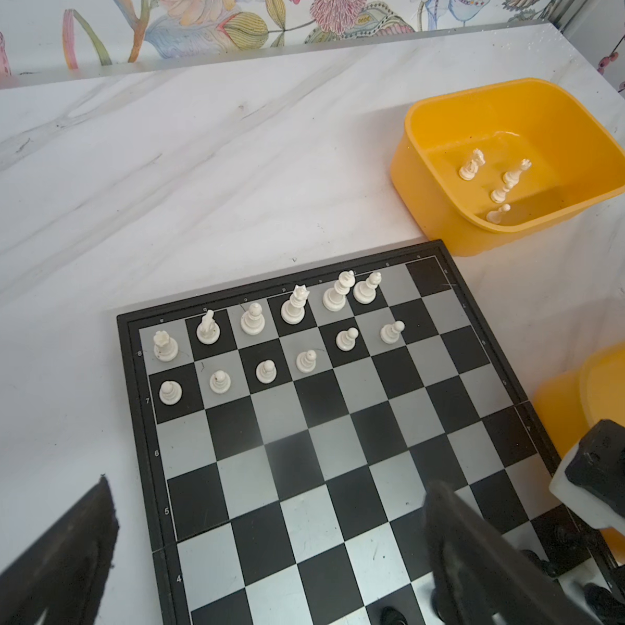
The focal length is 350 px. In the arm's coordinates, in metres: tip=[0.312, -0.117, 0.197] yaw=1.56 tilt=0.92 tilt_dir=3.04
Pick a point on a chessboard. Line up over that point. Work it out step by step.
Chessboard: at (287, 470)
Going straight down, the gripper lands at: (236, 492)
Gap right in the picture ≈ 0.036 m
Gap up in the picture ≈ 0.013 m
Picture right, in the arm's axes = (cos(yaw), sin(yaw)) = (cos(1.56), sin(1.56)) = (0.011, 1.000)
Picture up, in the arm's axes = (-sin(yaw), cos(yaw)) = (-1.000, 0.011)
Move = gap right × picture right + gap up × picture up = 0.036 × (0.011, 1.000) + 0.013 × (-1.000, 0.011) = (-0.013, 0.036) m
Target = tip + move = (0.312, -0.117) + (-0.013, 0.036) = (0.299, -0.081) m
Distance to move = √((-0.013)² + 0.036²) = 0.038 m
Already lined up (within 0.02 m)? 0.038 ≥ 0.02, so no
